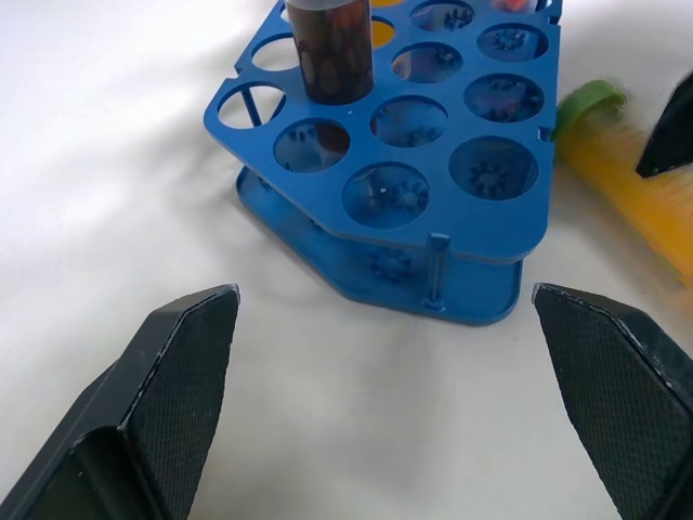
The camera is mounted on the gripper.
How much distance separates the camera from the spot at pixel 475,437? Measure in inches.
about 5.3 in
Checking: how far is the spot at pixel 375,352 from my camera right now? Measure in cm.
about 15.6 cm
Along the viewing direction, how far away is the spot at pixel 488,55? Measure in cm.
about 18.1 cm
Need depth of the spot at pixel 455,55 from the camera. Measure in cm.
about 17.8 cm
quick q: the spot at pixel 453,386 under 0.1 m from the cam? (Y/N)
N
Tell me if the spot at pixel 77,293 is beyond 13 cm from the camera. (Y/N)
Y
